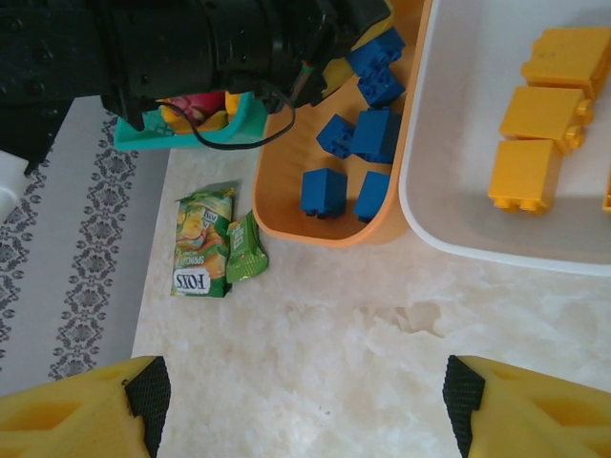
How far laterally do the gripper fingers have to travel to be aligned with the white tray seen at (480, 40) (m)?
0.140 right
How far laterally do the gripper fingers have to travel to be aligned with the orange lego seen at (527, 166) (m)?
0.139 right
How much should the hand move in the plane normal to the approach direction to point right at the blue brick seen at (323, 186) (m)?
0.017 right; 0.042 down
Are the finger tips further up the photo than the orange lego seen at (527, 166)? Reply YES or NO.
NO
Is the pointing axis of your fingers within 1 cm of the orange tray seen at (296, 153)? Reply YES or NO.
NO
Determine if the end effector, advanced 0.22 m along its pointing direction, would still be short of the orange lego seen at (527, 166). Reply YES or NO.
NO
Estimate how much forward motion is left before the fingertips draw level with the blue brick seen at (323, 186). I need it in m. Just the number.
0.267
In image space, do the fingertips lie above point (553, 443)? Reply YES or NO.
YES
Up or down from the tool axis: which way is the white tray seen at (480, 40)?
up
